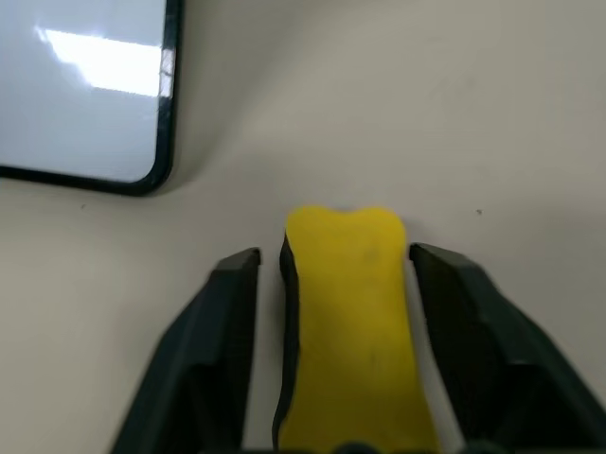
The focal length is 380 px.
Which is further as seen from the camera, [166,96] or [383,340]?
[166,96]

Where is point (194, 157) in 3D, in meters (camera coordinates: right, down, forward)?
(-0.034, -0.023, 0.123)

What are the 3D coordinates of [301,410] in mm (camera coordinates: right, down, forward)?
(1, 43, 87)

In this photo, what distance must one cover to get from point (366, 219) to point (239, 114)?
56mm

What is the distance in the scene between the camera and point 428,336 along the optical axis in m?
0.092

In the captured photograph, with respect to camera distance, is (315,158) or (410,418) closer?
(410,418)

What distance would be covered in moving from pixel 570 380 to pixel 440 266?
3.1cm

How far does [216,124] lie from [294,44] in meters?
0.037

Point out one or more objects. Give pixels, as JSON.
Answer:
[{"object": "dark underside", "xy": [288, 345]}]

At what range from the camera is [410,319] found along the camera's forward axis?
0.115m

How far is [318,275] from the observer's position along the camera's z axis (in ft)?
0.315

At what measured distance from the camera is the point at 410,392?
84mm

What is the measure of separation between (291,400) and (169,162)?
81 millimetres

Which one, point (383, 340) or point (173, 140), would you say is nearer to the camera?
point (383, 340)

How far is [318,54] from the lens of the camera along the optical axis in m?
0.123

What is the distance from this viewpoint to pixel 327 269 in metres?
0.097

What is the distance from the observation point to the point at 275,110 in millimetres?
123

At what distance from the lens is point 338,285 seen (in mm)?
95
